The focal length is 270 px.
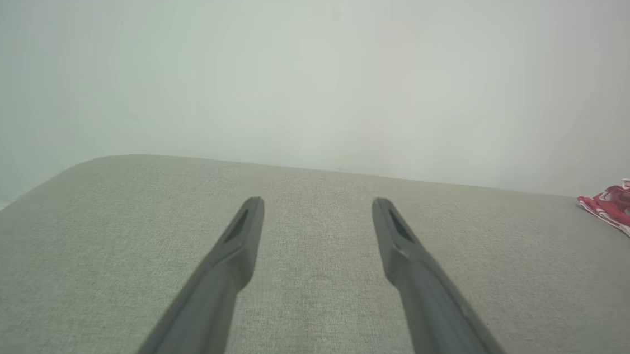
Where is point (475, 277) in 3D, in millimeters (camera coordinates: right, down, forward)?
(160, 100, 264)

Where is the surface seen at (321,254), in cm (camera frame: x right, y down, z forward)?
(0.6, 7.6, 26.2)

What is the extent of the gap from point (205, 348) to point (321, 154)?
593mm

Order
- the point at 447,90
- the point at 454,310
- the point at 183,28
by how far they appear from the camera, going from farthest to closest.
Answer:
the point at 447,90 > the point at 183,28 > the point at 454,310

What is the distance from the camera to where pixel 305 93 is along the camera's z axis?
1.913ft

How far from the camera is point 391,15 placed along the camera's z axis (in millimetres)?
539

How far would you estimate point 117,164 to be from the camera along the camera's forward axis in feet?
1.31

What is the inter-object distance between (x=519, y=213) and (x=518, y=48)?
38.3 centimetres

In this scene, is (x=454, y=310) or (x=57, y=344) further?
(x=57, y=344)

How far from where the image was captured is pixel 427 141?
2.132ft

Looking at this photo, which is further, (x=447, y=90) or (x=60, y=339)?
(x=447, y=90)

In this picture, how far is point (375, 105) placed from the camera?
1.989 feet

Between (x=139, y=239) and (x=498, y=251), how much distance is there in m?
0.39

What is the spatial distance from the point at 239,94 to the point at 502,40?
0.56 meters

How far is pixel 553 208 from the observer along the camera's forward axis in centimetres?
46.1

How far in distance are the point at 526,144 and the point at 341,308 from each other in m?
0.70

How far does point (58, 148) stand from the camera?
0.59 metres

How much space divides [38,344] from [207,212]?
173mm

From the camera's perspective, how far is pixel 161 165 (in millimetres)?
405

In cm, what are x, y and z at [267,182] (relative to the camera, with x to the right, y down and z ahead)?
(-6.8, 0.8, 38.5)

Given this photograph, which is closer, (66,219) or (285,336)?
(285,336)

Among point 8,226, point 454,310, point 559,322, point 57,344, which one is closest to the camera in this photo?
point 454,310

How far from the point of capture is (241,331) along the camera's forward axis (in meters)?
0.19
